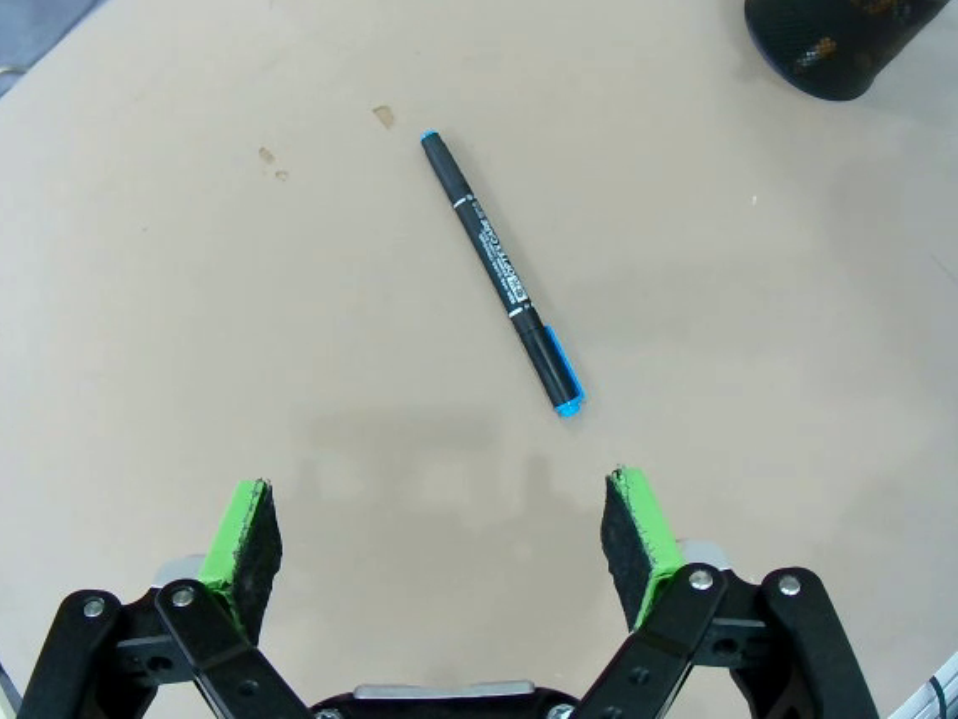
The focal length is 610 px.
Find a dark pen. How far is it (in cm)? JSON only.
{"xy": [560, 382], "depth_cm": 23.4}
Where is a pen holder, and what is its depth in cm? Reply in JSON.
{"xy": [829, 17], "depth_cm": 18.7}
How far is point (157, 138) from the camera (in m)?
0.282
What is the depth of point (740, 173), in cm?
23.9
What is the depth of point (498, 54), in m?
0.261
